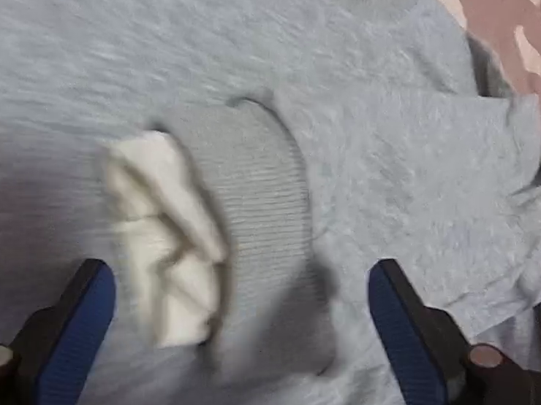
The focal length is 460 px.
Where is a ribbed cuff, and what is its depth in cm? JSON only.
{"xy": [273, 329], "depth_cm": 13.0}
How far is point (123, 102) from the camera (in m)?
0.14
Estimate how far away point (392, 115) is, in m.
0.18
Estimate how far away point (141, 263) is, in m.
0.12
